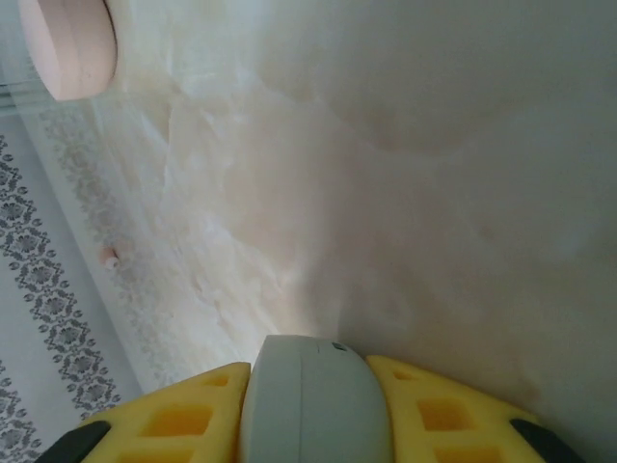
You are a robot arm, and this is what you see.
distance from the spot at pixel (244, 352) to the mint case @ (313, 410) is roughly 112 millimeters
From where the picture was taken, the spot at pixel (493, 236) is about 60 millimeters away.
From the viewpoint, the spot at pixel (244, 352) is farther than the spot at pixel (440, 137) by approximately 111 millimeters.
